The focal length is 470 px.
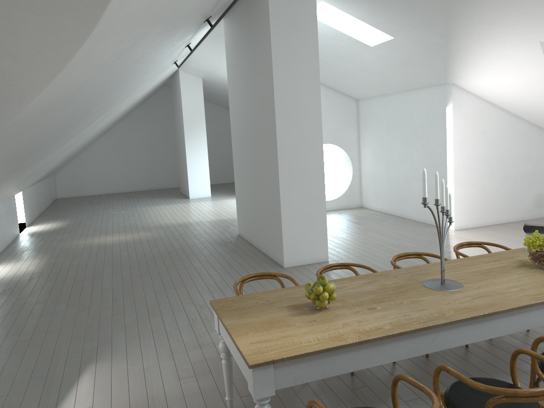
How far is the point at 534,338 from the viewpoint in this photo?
4.16 metres

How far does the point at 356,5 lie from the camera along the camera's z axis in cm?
651

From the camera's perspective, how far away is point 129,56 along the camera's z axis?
430cm

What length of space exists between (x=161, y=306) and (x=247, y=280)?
191 cm

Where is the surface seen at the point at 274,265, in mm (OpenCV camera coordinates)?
(35, 1115, 6954)

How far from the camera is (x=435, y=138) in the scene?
874 cm

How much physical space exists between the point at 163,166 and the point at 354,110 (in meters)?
9.88

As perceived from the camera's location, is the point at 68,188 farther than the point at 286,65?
Yes

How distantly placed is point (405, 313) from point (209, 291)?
3.52 m

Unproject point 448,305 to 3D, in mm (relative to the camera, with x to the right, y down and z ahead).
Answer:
(1097, 722, 2934)

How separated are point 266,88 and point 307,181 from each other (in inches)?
57.7

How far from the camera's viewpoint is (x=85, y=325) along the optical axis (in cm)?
508

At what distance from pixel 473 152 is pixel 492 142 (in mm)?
453

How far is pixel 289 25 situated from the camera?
6478 mm

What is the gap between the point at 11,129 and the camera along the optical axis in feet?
10.7

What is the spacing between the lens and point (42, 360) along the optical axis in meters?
4.29

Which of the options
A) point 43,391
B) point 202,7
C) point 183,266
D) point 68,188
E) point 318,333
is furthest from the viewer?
point 68,188

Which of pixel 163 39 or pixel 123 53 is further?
pixel 163 39

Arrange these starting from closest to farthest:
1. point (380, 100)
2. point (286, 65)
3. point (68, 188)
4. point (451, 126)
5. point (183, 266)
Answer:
point (286, 65) → point (183, 266) → point (451, 126) → point (380, 100) → point (68, 188)

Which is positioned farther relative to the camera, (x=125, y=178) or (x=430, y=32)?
(x=125, y=178)

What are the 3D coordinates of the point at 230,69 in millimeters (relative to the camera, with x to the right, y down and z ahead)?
(-755, -2201, 8637)

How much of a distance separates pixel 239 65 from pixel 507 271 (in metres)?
5.74

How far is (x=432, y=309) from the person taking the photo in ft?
9.49
